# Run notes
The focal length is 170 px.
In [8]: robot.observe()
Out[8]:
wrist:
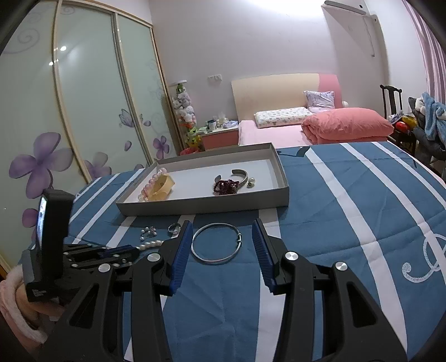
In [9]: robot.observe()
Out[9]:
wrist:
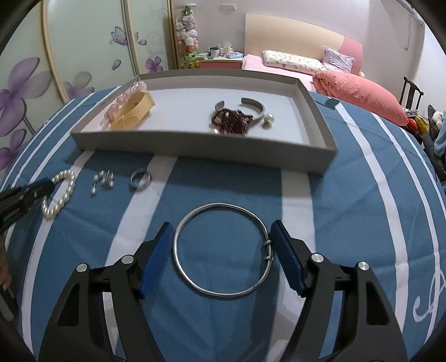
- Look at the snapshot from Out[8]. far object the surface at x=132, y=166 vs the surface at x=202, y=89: The surface at x=202, y=89.
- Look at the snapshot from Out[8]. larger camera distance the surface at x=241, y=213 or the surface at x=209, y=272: The surface at x=241, y=213.
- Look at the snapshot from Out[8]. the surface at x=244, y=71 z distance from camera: 1.9 metres.
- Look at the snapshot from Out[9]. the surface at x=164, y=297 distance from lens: 0.1 metres.
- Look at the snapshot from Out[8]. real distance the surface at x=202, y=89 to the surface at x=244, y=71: 0.6 metres.
